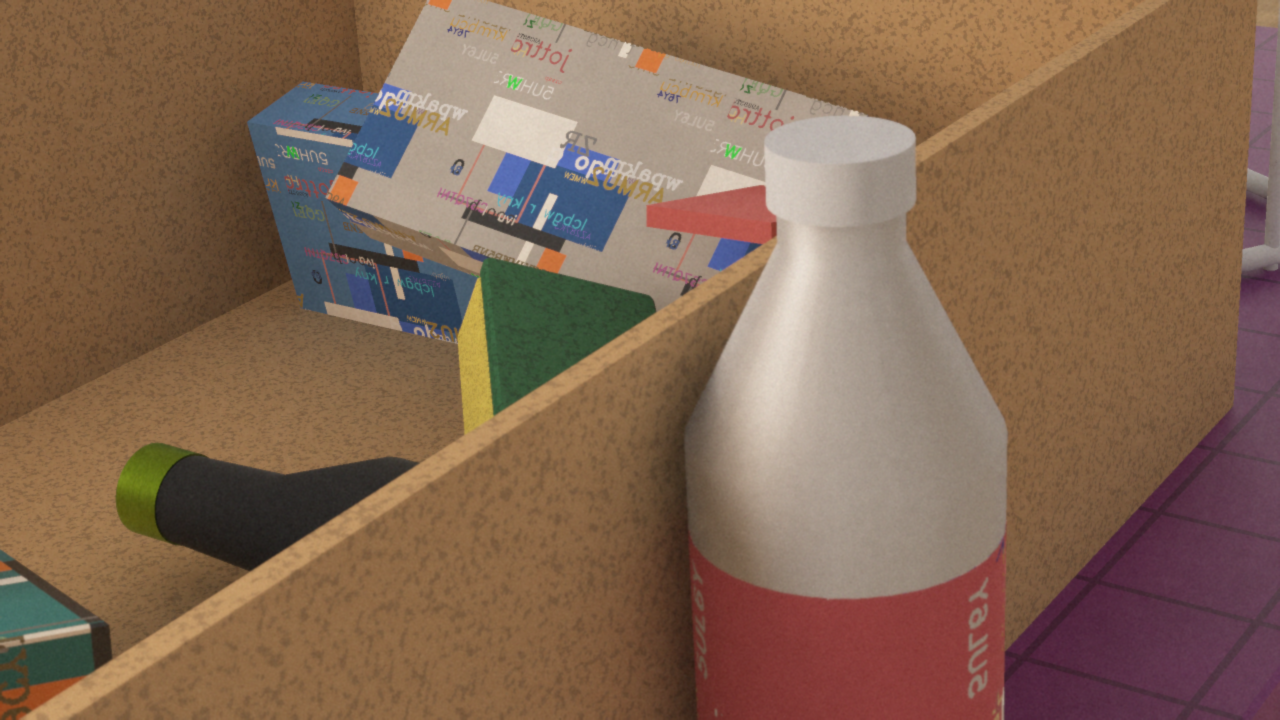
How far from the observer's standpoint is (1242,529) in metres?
0.73

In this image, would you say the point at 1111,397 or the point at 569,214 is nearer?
the point at 1111,397

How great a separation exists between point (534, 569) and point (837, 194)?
0.10m

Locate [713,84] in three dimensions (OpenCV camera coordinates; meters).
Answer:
(0.025, -0.093, 0.757)

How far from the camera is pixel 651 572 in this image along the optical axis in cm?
48.6

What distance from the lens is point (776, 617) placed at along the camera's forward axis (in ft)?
1.50

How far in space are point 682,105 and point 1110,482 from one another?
188 millimetres

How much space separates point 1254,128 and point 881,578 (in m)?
0.71

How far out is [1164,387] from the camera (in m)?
0.75

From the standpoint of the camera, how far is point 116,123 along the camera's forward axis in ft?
2.84

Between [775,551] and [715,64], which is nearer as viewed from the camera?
[775,551]

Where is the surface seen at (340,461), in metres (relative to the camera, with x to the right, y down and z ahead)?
(-0.107, 0.036, 0.804)

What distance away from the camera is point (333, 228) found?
89.8cm

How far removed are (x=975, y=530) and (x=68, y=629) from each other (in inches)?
7.63

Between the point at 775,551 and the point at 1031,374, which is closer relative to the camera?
the point at 775,551

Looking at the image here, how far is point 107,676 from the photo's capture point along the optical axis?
357 mm

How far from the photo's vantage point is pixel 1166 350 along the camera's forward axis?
742 millimetres

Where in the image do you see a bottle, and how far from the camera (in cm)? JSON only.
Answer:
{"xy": [846, 464], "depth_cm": 44.4}
